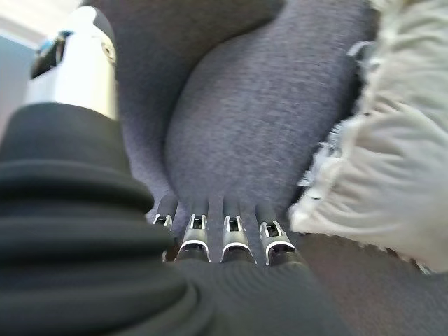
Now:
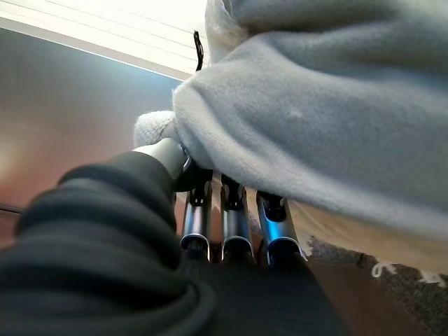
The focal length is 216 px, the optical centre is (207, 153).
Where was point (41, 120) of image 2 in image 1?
out of view
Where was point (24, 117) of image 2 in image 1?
out of view
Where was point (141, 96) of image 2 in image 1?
out of view
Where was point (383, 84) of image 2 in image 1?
out of view
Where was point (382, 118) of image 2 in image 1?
out of view
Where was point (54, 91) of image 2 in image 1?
out of view
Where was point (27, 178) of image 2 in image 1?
out of view
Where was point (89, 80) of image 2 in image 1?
out of view
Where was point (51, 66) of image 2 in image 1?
out of view
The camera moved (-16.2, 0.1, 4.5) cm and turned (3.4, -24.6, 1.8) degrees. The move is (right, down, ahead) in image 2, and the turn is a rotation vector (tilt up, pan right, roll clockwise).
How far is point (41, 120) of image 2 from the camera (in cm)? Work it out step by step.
In image 1: out of view, so can't triangulate
Depth by eye ≈ 94.2 cm
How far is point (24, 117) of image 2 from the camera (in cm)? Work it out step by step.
In image 1: out of view, so can't triangulate
Depth by eye ≈ 93.5 cm
